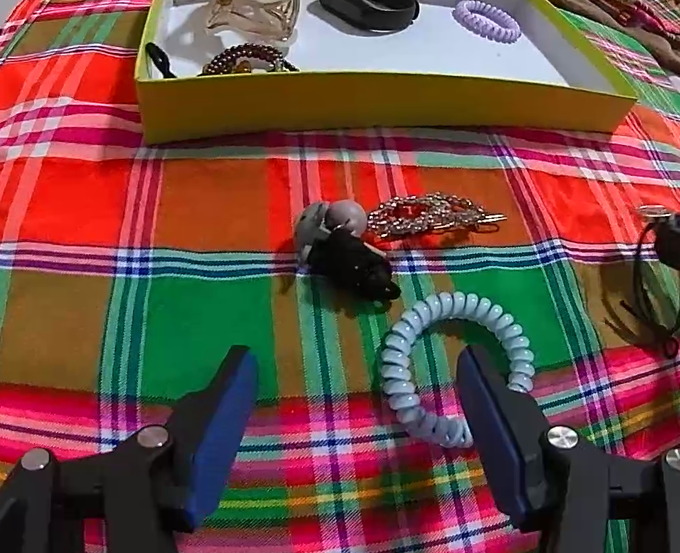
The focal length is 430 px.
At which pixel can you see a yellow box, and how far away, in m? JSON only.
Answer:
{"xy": [383, 101], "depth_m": 0.173}

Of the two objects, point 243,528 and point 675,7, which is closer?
point 243,528

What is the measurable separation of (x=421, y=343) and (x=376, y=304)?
0.81 inches

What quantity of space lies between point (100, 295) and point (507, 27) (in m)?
0.322

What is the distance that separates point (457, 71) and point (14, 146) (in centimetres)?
24.2

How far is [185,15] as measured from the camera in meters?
0.218

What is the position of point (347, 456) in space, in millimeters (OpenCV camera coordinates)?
(2, 55, 121)

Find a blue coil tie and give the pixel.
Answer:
(455, 363)

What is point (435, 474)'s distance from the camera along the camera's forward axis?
0.121 meters

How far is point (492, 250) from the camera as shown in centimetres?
16.5

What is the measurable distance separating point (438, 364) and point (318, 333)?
0.137 ft

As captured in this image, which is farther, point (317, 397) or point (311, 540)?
point (317, 397)

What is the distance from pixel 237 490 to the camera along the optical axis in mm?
111

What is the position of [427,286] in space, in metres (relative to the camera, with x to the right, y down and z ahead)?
(0.032, 0.004, 0.153)

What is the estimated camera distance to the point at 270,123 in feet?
0.560

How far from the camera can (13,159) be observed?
0.143 metres

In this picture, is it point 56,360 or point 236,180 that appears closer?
point 56,360

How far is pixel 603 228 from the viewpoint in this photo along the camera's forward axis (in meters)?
0.183

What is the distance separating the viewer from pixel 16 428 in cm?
10.2
